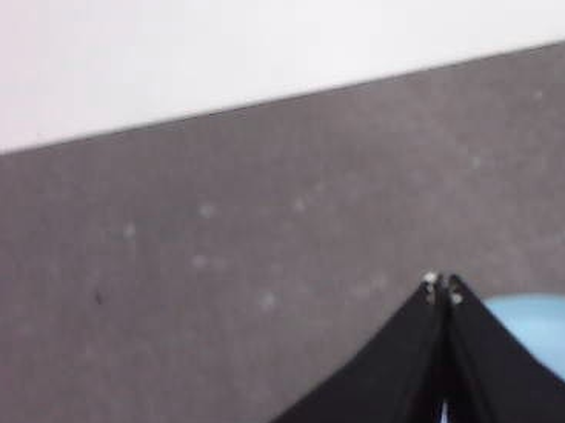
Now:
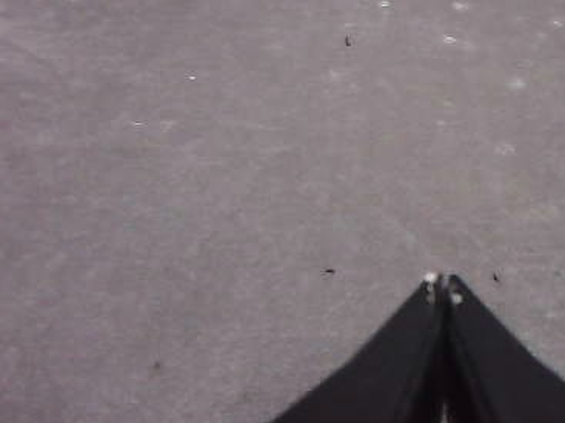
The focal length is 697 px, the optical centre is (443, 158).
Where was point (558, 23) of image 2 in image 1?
[300, 205]
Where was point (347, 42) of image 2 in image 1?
[98, 299]
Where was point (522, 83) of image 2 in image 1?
[273, 295]
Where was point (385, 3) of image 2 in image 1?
[132, 229]
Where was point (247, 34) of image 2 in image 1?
out of view
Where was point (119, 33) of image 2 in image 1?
out of view
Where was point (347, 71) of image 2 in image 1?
[103, 340]
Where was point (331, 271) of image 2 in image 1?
out of view
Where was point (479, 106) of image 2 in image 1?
[235, 344]
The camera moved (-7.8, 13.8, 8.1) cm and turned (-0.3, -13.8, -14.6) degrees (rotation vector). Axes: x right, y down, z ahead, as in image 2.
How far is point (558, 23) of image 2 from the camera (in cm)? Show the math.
Match in image 1: (300, 205)
Lens distortion: small
Without the rotation = (300, 205) rotated by (0.3, 13.8, 14.6) degrees = (462, 185)
Parallax in y = 185 − 23 = 162 px
Pixels from centre = 185 − 158 = 27 px
Depth = (focal length × move down − pixels from centre × move ahead) / parallax = (697 × 13.8 − 27 × 8.1) / 162 = (9618.6 − 218.7) / 162 = 9399.9 / 162 = 58.0 cm
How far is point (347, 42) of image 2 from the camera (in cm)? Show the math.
Match in image 1: (98, 299)
Lens distortion: small
Without the rotation = (98, 299) rotated by (0.3, 13.8, 14.6) degrees = (266, 220)
Parallax in y = 220 − 42 = 178 px
Pixels from centre = 220 − 158 = 62 px
Depth = (focal length × move down − pixels from centre × move ahead) / parallax = (697 × 13.8 − 62 × 8.1) / 178 = (9618.6 − 502.2) / 178 = 9116.4 / 178 = 51.2 cm
